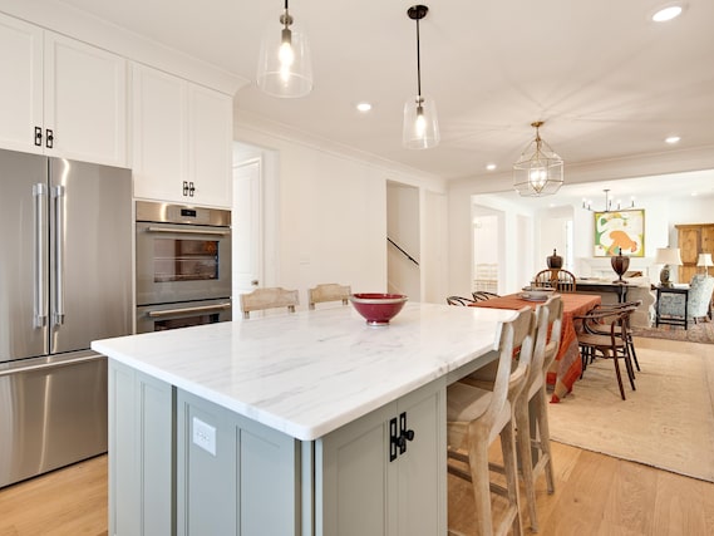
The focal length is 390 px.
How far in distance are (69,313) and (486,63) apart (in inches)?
123

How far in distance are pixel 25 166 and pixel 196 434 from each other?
5.86ft

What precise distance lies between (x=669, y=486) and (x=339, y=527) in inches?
84.5

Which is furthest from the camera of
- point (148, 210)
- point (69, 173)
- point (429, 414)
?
point (148, 210)

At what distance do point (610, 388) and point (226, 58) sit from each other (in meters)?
4.19

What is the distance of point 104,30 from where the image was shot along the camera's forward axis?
89.0 inches

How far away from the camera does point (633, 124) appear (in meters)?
4.19

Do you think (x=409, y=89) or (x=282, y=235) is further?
(x=282, y=235)

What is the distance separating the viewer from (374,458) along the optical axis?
1004 millimetres

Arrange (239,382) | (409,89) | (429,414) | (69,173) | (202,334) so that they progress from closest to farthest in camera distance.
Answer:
(239,382) → (429,414) → (202,334) → (69,173) → (409,89)

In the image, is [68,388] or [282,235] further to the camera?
[282,235]

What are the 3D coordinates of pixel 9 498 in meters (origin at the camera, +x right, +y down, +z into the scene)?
(-1.72, 1.14, 1.86)

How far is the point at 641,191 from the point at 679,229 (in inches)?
70.9

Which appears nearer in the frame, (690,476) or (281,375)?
(281,375)

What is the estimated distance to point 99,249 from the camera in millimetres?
2198

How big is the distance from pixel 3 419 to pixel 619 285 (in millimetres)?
6856

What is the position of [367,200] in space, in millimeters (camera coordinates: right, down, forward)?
(129, -917, 5343)

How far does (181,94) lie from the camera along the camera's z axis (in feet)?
8.87

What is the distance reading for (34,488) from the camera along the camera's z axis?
1951 millimetres

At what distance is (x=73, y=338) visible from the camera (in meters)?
2.11

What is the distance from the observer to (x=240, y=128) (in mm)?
3699

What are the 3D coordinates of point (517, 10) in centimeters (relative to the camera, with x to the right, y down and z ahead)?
(90, -144, 225)

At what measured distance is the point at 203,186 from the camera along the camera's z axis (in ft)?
9.35
